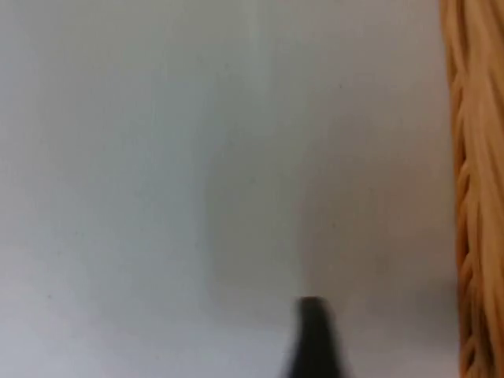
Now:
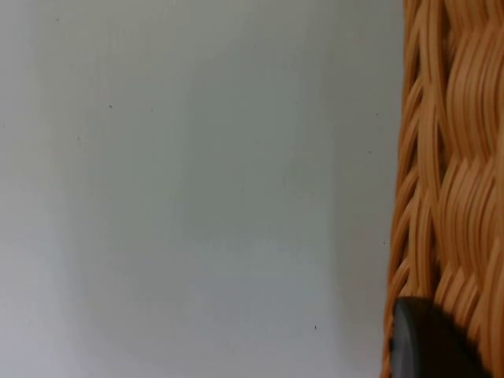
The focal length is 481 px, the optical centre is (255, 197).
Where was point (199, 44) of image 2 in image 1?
[123, 148]
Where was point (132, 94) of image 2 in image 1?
[16, 259]
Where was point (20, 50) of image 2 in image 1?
out of view
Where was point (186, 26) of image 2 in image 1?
[92, 121]
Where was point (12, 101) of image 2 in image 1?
out of view
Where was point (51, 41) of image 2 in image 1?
out of view
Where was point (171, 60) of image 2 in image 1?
[74, 187]
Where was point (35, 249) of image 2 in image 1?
out of view
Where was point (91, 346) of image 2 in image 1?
out of view
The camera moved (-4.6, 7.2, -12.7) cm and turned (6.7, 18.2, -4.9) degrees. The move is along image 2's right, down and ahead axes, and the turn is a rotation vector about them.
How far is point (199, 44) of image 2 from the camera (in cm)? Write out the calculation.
Match in image 1: (123, 148)
Lens distortion: small
Corrected for the turn = (123, 148) rotated by (-6.7, -18.2, 4.9) degrees = (-59, 182)
Disparity in x = -59 − 199 = -258 px
Pixels from centre = -59 − 255 = -314 px
Depth = (focal length × move right − pixels from centre × move ahead) ÷ disparity = (481 × (-4.6) − (-314) × (-12.7)) ÷ (-258) = (-2212.6 − 3987.8) ÷ (-258) = -6200.4 ÷ (-258) = 24.0 cm
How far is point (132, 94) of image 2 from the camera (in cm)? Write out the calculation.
Match in image 1: (16, 259)
Lens distortion: small
Corrected for the turn = (16, 259) rotated by (-6.7, -18.2, 4.9) degrees = (-239, 307)
Disparity in x = -239 − 132 = -371 px
Pixels from centre = -239 − 255 = -494 px
Depth = (focal length × move right − pixels from centre × move ahead) ÷ disparity = (481 × (-4.6) − (-494) × (-12.7)) ÷ (-371) = (-2212.6 − 6273.8) ÷ (-371) = -8486.4 ÷ (-371) = 22.9 cm
